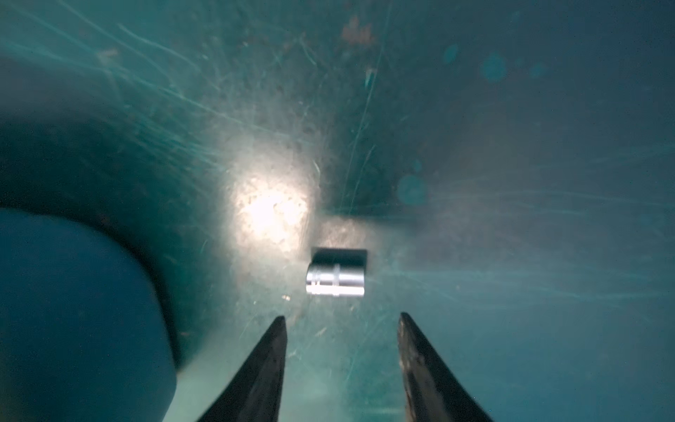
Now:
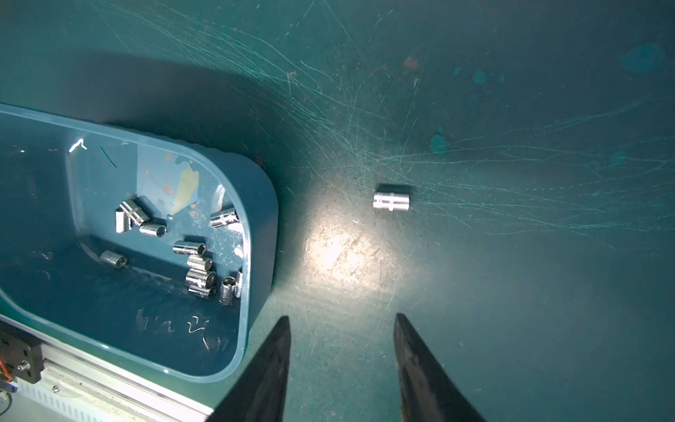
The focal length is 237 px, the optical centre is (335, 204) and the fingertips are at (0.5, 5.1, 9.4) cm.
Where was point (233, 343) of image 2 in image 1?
out of view
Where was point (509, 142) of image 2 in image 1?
[533, 187]
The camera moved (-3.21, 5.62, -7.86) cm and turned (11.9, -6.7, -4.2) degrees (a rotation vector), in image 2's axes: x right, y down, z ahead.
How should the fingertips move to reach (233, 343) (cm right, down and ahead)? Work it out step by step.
Match in image 1: out of view, so can't triangulate
Depth ≈ 18.5 cm
Right of the camera ≈ -8.0 cm
Down from the camera ≈ 10.1 cm
Offset = (right, down, depth) - fingertips = (-8.0, 10.1, 18.5) - (0.5, 5.1, 9.4) = (-8.5, 5.0, 9.1) cm
If I closed now, would that point be between the fingertips? no
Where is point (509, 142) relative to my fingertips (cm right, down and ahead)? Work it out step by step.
Match in image 1: (533, 187)
Lens distortion: small
With the camera's turn undone = (533, 187) rotated by (-11.9, 6.7, 4.2) degrees = (588, 255)
Parallax in y = 255 - 142 = 113 px
Pixels from centre = 255 - 204 = 51 px
Depth = (focal length · move down - pixels from centre · move ahead) / parallax = (237 · 5.62 - 51 · (-7.86)) / 113 = (1331.94 - (-400.86)) / 113 = 1732.8 / 113 = 15.3 cm
Right of the camera ≈ 11.3 cm
Down from the camera ≈ -3.7 cm
Offset = (right, down, depth) - fingertips = (11.3, -3.7, 15.3) - (0.5, 5.1, 9.4) = (10.8, -8.8, 5.9) cm
If I closed now, would that point be between the fingertips? no
